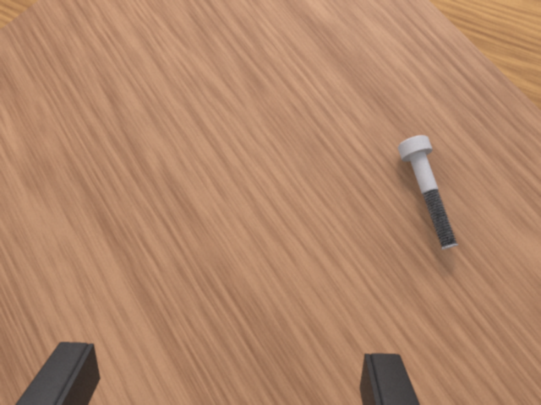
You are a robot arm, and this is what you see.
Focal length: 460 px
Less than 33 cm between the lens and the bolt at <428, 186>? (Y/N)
Y
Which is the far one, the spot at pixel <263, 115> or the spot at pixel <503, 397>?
The more distant is the spot at pixel <263, 115>.
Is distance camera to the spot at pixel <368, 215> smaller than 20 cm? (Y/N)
Y
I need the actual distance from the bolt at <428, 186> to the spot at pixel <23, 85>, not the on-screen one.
They're about 19.4 cm apart.
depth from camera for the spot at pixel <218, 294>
Estimated at 17.9 cm.
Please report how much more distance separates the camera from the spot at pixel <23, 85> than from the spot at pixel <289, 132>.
By about 3.5 cm.
